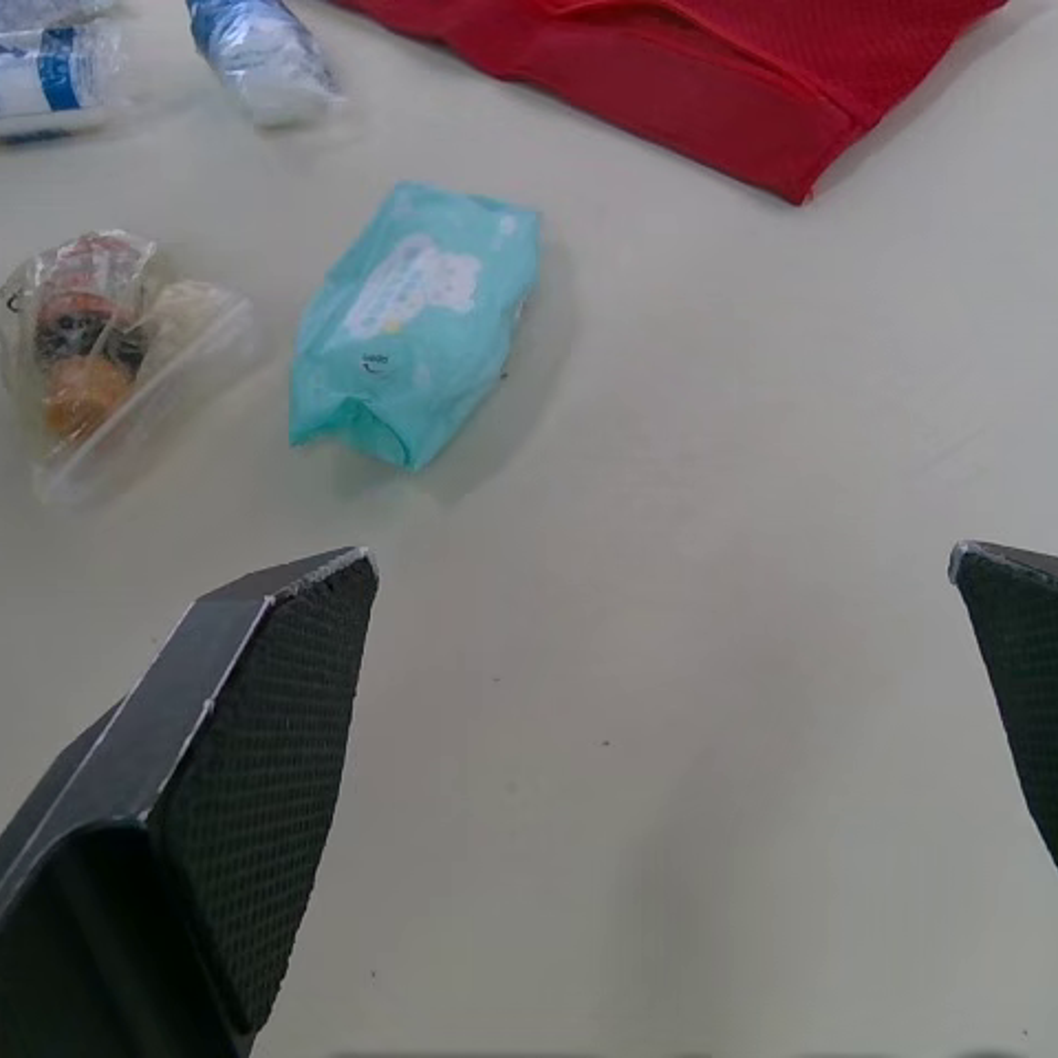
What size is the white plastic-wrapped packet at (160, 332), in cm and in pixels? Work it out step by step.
Actual span ≈ 6.5 cm
Opposite edges: (14, 401), (240, 296)
Span in pixels = √((240 − 14)² + (401 − 296)²) = 249 px
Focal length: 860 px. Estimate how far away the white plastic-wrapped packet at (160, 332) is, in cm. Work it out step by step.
Distance from the camera = focal length × actual span / span in pixels = 860 × 6.5 / 249 = 22.4 cm
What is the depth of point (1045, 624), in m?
0.083
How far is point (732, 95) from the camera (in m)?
0.301
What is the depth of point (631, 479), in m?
0.206
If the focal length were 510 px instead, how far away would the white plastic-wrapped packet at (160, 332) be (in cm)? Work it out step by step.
Distance from the camera = focal length × actual span / span in pixels = 510 × 6.5 / 249 = 13.3 cm
